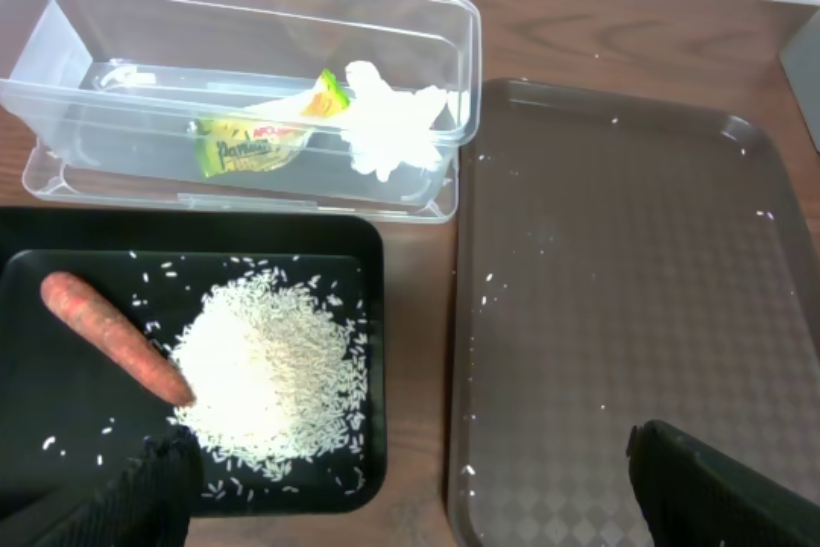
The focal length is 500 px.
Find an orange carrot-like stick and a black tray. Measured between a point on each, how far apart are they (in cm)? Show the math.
Orange carrot-like stick: at (76, 303), depth ≈ 30.6 cm
Black tray: at (22, 386), depth ≈ 30.4 cm
Difference across the image ≈ 6.2 cm
Depth difference = 30.6 − 30.4 = 0.2 cm
Total distance = √(difference across the image² + depth difference²) = √(6.2² + 0.2²) = 6.2 cm
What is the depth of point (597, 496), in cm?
31.2
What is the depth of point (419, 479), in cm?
30.8
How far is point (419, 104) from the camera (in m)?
0.407
